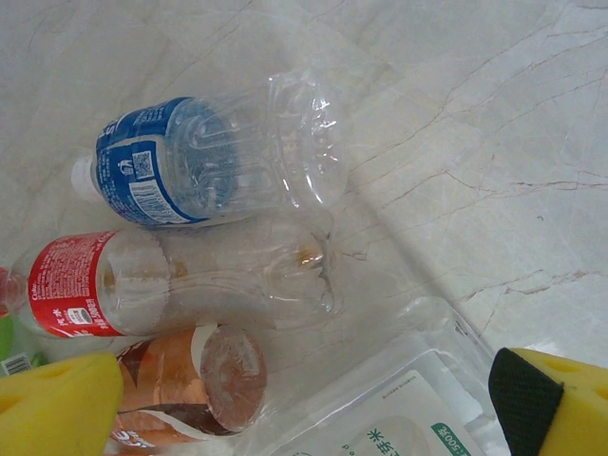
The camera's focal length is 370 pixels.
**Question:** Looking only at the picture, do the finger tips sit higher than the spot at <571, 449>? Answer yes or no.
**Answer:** yes

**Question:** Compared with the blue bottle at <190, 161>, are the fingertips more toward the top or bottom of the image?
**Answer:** bottom

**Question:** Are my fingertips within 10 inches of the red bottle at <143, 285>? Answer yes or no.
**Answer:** yes

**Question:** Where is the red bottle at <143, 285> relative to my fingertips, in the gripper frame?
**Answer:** 3.3 inches to the left / 1.5 inches down / 3.6 inches forward

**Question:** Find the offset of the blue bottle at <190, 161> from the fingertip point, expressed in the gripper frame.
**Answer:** 2.0 inches to the left / 1.0 inches up / 3.7 inches forward

